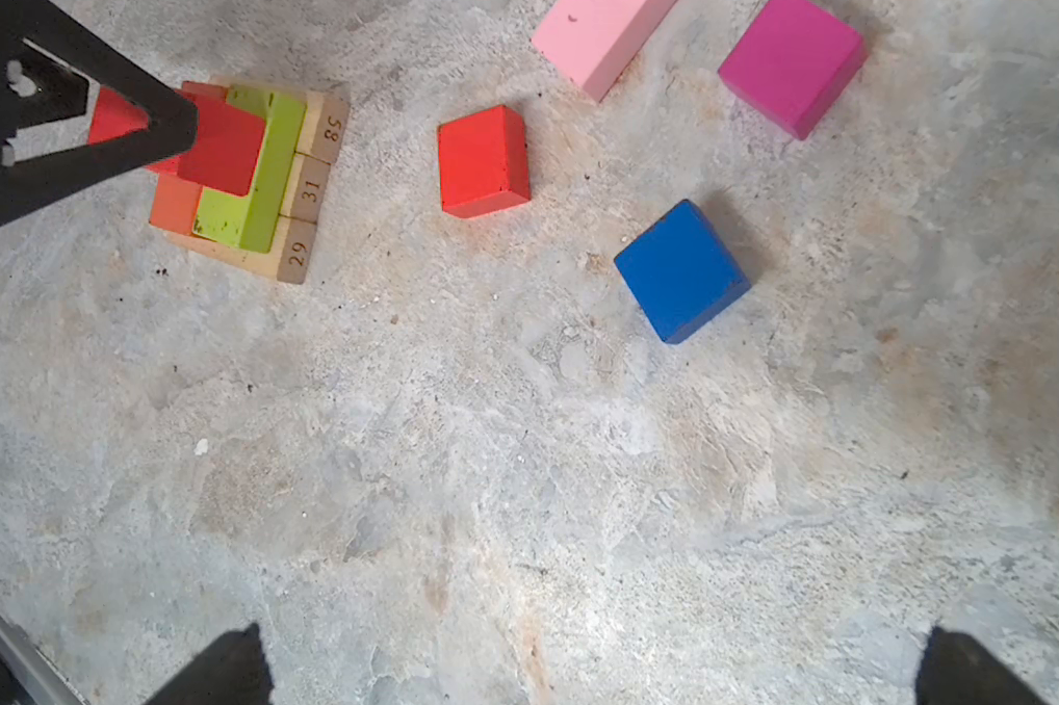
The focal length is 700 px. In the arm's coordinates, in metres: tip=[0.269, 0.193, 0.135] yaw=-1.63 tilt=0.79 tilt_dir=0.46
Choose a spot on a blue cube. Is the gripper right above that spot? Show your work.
Blue cube: pixel (682, 275)
Going straight down, the gripper lands at: (768, 542)
Error right in the picture ~ -0.017 m
Error up in the picture ~ 0.071 m
Picture right, in the arm's axes = (cos(yaw), sin(yaw)) = (cos(-1.63), sin(-1.63)) = (-0.059, -0.998)
Picture up, in the arm's axes = (-sin(yaw), cos(yaw)) = (0.998, -0.059)
Move = error right * picture right + error up * picture up = -0.017 * (-0.059, -0.998) + 0.071 * (0.998, -0.059) = (0.072, 0.013) m
Goal = tip + move = (0.269, 0.193) + (0.072, 0.013) = (0.341, 0.206) m
Distance to move = sqrt(0.072**2 + 0.013**2) = 0.073 m
Lined up (within 0.02 m)? 0.073 >= 0.02, so no
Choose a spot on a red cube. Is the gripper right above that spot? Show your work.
Red cube: pixel (482, 145)
Going straight down, the gripper lands at: (768, 542)
Error right in the picture ~ -0.088 m
Error up in the picture ~ 0.121 m
Picture right, in the arm's axes = (cos(yaw), sin(yaw)) = (cos(-1.63), sin(-1.63)) = (-0.059, -0.998)
Picture up, in the arm's axes = (-sin(yaw), cos(yaw)) = (0.998, -0.059)
Move = error right * picture right + error up * picture up = -0.088 * (-0.059, -0.998) + 0.121 * (0.998, -0.059) = (0.126, 0.081) m
Goal = tip + move = (0.269, 0.193) + (0.126, 0.081) = (0.395, 0.274) m
Distance to move = sqrt(0.126**2 + 0.081**2) = 0.150 m
Lined up (within 0.02 m)? 0.150 >= 0.02, so no
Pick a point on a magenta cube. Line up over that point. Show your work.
Magenta cube: pixel (794, 58)
Going straight down, the gripper lands at: (768, 542)
Error right in the picture ~ 0.018 m
Error up in the picture ~ 0.127 m
Picture right, in the arm's axes = (cos(yaw), sin(yaw)) = (cos(-1.63), sin(-1.63)) = (-0.059, -0.998)
Picture up, in the arm's axes = (-sin(yaw), cos(yaw)) = (0.998, -0.059)
Move = error right * picture right + error up * picture up = 0.018 * (-0.059, -0.998) + 0.127 * (0.998, -0.059) = (0.126, -0.025) m
Goal = tip + move = (0.269, 0.193) + (0.126, -0.025) = (0.395, 0.168) m
Distance to move = sqrt(0.126**2 + (-0.025)**2) = 0.128 m
Already lined up (within 0.02 m)? 0.128 >= 0.02, so no
